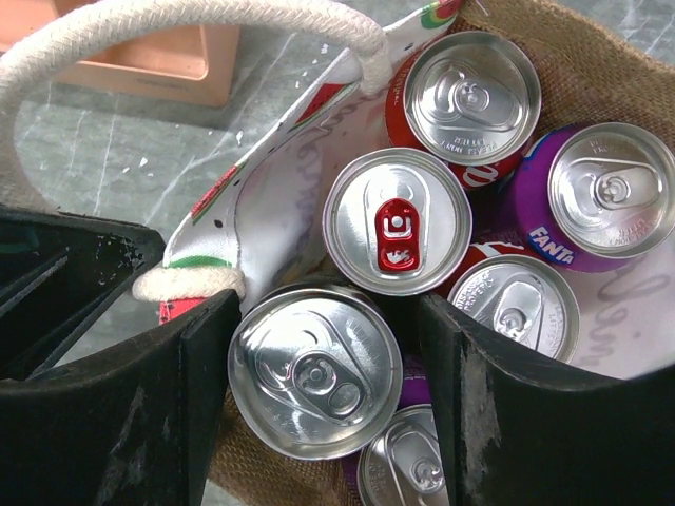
Is the separation between the purple Fanta can at (586, 199) and the tool tip below 70 millimetres? (yes/no)

no

Tell me whether the jaws would still fall short of the bag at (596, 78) once pushed 130 millimetres along their axis. (yes/no)

no

Does the bag lie on the left-hand or right-hand side of the gripper?

That's right.

How far must I translate sideways so my jaws align with the handle, in millimetres?

59 millimetres to the left, roughly.

